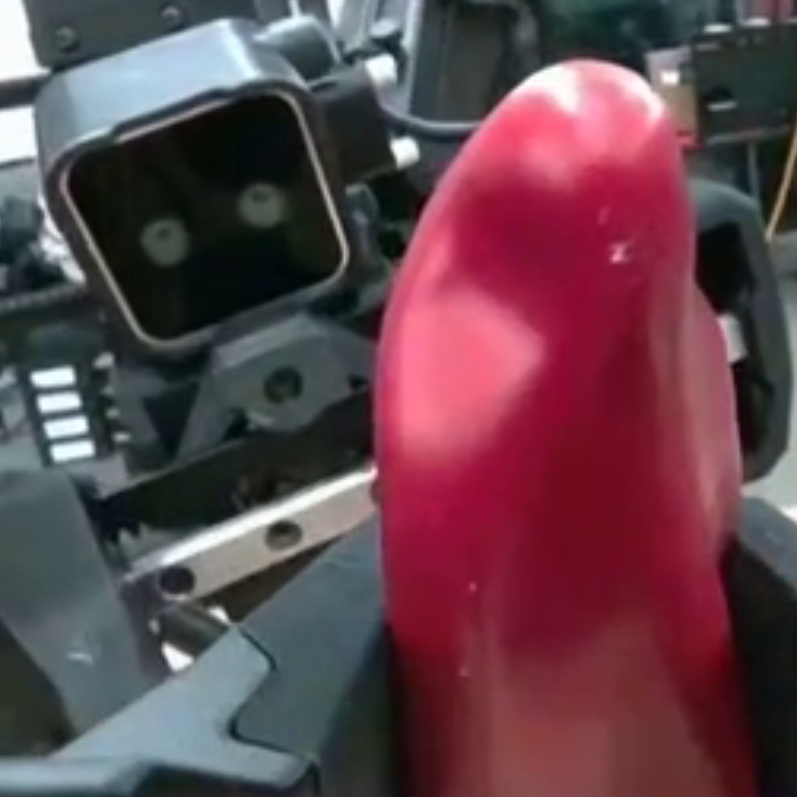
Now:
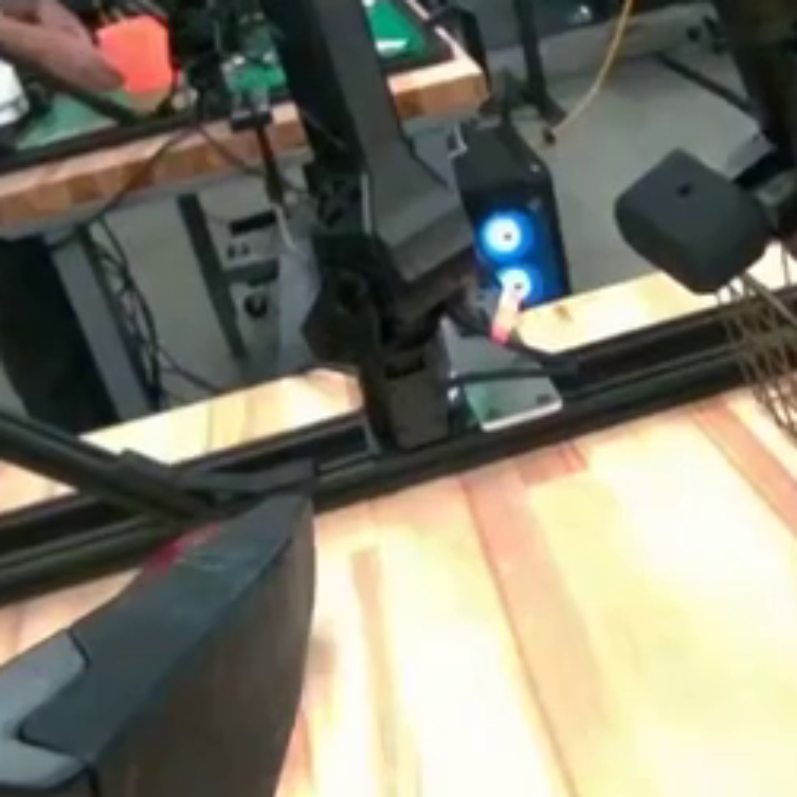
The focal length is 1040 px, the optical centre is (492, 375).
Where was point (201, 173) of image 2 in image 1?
hidden
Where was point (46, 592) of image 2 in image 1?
hidden
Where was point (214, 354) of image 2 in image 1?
hidden
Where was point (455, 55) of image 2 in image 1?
hidden
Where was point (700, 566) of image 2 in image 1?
out of view
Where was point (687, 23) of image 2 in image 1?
out of view
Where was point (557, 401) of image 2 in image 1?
hidden
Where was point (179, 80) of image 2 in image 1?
hidden
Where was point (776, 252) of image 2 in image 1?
out of view
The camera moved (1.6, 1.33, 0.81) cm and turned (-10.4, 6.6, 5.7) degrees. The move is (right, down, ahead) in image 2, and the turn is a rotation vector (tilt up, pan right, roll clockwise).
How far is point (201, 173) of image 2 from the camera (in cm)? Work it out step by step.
Same point in image 1: hidden, so can't triangulate
Depth by eye ≈ 155.5 cm
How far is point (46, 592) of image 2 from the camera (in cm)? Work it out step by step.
Same point in image 1: hidden, so can't triangulate
Depth by eye ≈ 58.4 cm
